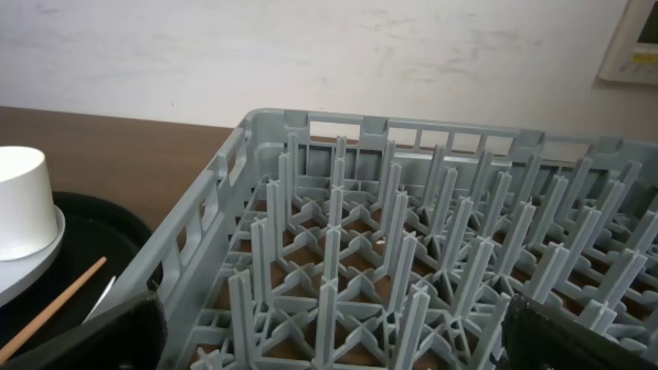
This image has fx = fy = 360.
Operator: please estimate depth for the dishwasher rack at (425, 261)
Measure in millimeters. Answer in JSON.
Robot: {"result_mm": 346}
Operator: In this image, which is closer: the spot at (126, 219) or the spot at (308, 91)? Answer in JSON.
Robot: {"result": "spot at (126, 219)"}
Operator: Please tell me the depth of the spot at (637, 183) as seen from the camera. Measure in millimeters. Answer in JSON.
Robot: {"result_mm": 411}
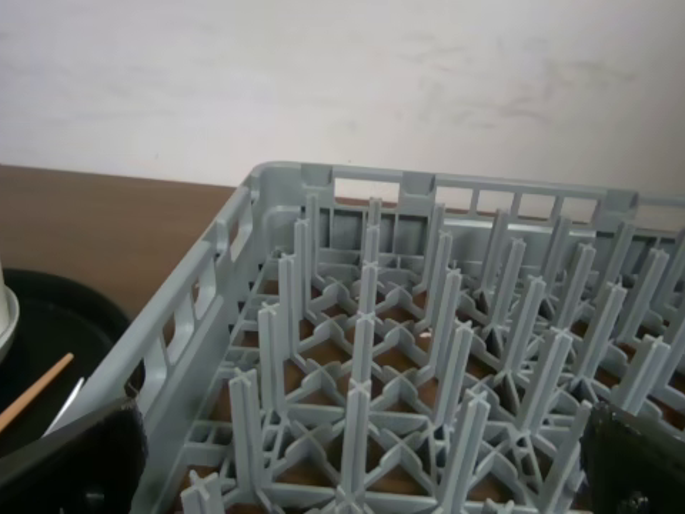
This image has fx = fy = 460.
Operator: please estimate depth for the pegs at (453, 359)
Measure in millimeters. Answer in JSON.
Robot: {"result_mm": 265}
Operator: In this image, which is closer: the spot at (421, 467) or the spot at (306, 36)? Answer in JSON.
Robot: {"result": "spot at (421, 467)"}
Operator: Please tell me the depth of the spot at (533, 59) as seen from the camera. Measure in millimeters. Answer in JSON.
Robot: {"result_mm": 521}
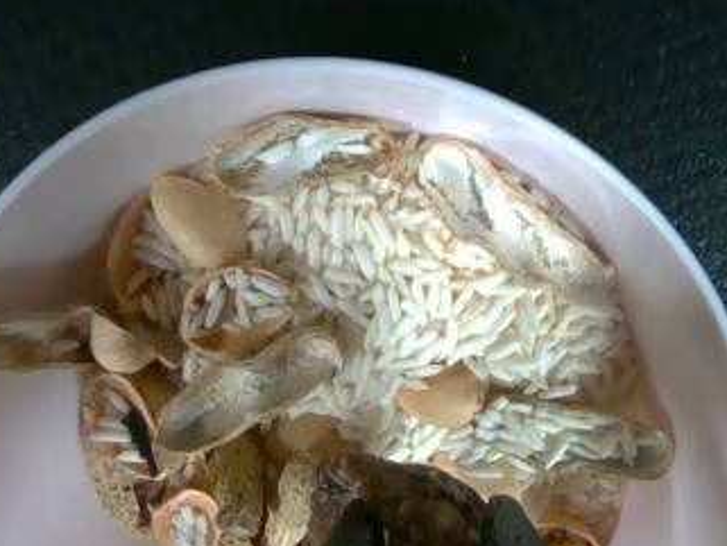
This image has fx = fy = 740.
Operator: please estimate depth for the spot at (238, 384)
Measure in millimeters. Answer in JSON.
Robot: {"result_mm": 115}
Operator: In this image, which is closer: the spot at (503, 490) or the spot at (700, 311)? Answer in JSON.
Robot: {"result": "spot at (700, 311)"}
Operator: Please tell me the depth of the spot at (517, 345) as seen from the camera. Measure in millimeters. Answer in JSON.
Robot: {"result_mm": 115}
